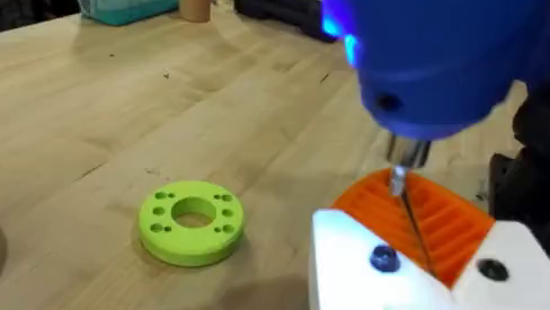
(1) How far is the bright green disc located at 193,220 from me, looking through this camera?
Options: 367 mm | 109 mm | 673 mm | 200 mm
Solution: 367 mm
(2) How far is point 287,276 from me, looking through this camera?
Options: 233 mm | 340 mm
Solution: 340 mm
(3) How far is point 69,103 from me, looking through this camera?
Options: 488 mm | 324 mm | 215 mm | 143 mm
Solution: 488 mm
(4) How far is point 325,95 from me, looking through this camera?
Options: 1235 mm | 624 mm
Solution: 624 mm
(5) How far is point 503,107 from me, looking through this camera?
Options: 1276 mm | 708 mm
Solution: 708 mm
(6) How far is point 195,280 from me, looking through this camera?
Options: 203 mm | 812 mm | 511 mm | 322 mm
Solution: 322 mm
